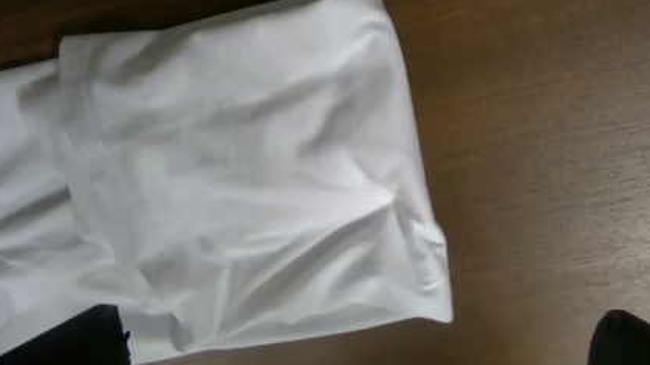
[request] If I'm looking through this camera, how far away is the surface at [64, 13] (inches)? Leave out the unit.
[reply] 11
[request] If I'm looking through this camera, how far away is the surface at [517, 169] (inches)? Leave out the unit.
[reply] 10
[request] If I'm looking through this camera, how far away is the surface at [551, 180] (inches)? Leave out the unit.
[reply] 10
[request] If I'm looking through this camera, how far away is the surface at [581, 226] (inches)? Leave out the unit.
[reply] 11
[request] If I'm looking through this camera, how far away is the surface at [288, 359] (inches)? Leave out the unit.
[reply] 13
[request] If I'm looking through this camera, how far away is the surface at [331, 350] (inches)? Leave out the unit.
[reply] 13
